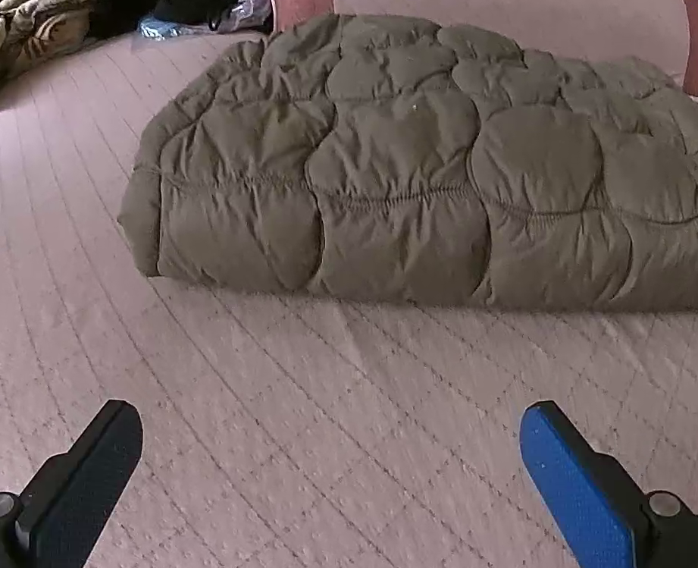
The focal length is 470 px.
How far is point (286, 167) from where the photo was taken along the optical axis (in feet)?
0.90

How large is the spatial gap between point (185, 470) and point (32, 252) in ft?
0.87

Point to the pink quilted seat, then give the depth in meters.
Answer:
(259, 446), 0.254 meters

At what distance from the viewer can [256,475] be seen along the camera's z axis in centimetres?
24.1

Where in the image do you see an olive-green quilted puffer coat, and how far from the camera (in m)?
(448, 165), 0.272 m

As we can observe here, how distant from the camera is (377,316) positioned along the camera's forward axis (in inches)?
12.70

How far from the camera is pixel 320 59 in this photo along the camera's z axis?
35.7 cm

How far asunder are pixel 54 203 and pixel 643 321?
21.73 inches

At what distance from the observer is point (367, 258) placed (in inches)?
10.67

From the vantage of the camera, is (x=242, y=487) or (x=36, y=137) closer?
(x=242, y=487)

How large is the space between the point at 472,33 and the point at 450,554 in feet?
1.46

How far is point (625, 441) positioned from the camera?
0.25 meters

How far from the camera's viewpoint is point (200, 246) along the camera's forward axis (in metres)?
0.27

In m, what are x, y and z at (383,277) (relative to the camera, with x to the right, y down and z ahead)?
(0.021, -0.004, 0.278)

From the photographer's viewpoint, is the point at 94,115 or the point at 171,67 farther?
the point at 171,67

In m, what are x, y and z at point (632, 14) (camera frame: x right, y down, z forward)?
(0.491, -0.454, 0.591)

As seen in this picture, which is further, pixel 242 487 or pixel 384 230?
pixel 384 230

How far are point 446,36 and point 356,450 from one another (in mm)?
374

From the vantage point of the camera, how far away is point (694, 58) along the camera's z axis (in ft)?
2.00
